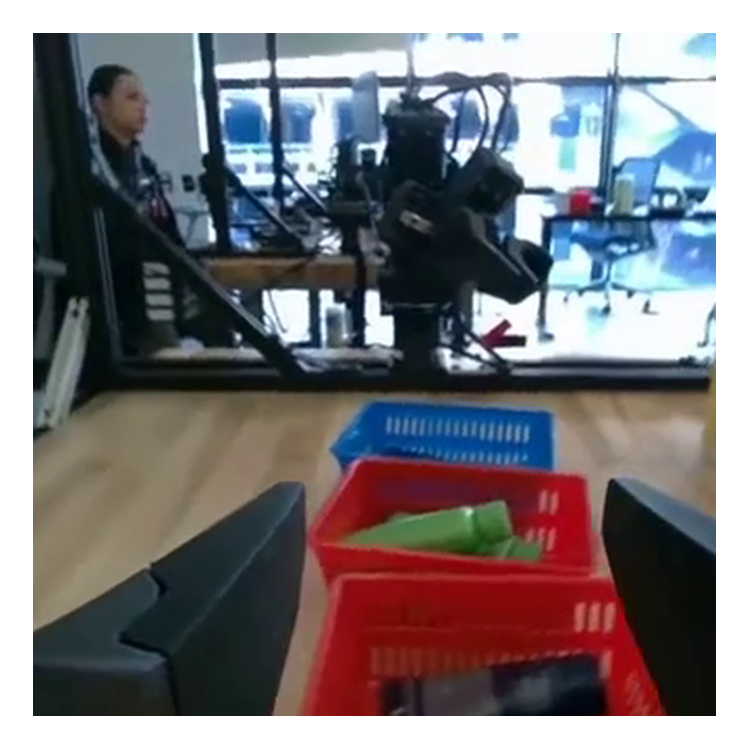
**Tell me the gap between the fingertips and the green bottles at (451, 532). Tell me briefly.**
The straight-line distance between the gripper tips and the green bottles at (451, 532) is 27.0cm.

